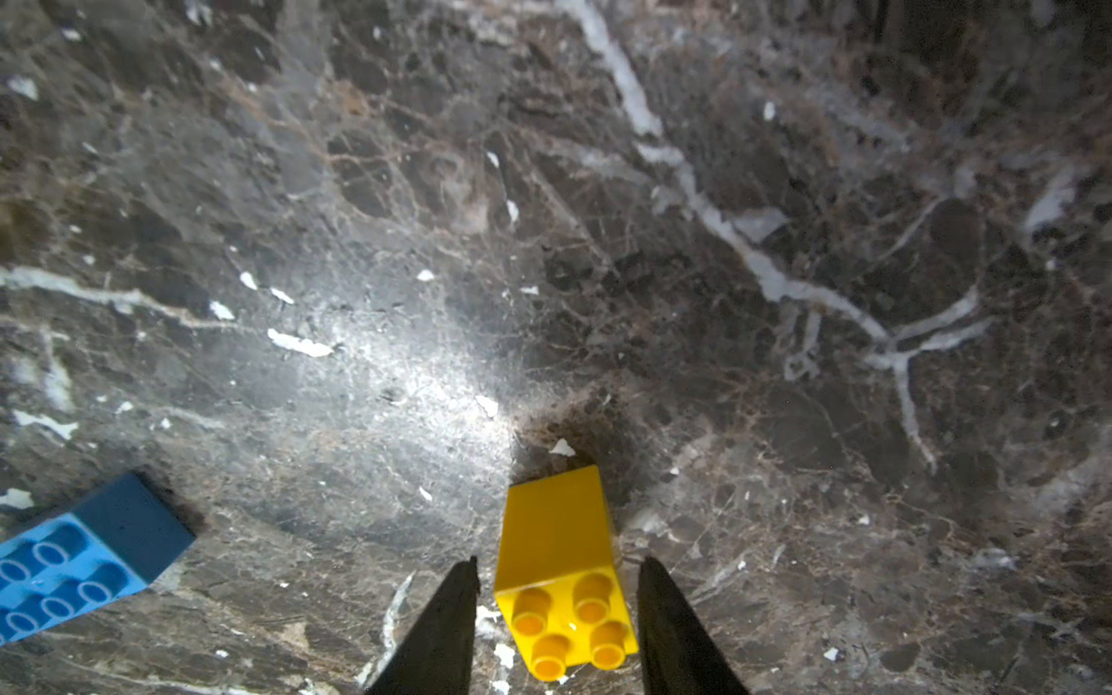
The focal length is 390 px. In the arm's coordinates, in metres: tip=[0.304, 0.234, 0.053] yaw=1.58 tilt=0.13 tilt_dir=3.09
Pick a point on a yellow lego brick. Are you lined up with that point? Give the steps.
Yellow lego brick: at (563, 577)
Going straight down, the gripper lands at: (552, 552)
Offset right in the picture ≈ 0.002 m
Offset up in the picture ≈ -0.002 m
Picture right, in the arm's axes = (cos(yaw), sin(yaw)) = (cos(1.58), sin(1.58)) = (-0.009, 1.000)
Picture up, in the arm's axes = (-sin(yaw), cos(yaw)) = (-1.000, -0.009)
Move = offset right * picture right + offset up * picture up = 0.002 * (-0.009, 1.000) + (-0.002) * (-1.000, -0.009) = (0.002, 0.002) m
New position = tip + move = (0.304, 0.234) + (0.002, 0.002) = (0.306, 0.236) m
Length of the move = sqrt(0.002^2 + 0.002^2) = 0.003 m
Lined up (within 0.02 m)? 0.003 < 0.02, so yes
